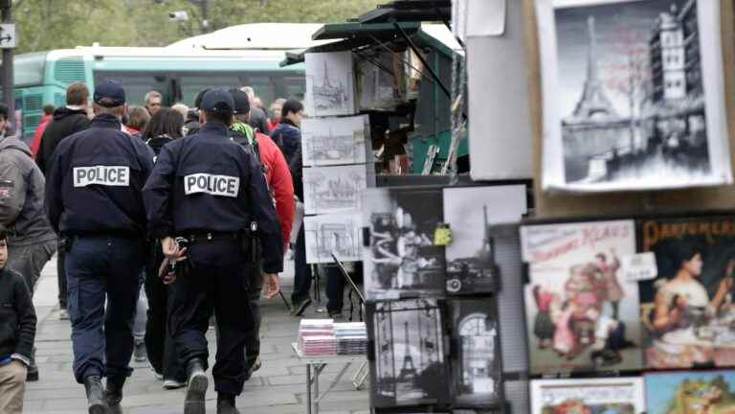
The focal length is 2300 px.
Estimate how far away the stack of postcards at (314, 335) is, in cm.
1145.0
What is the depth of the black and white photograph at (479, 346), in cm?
792.8
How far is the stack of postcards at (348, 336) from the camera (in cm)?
1134.2
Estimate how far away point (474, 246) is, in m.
7.775
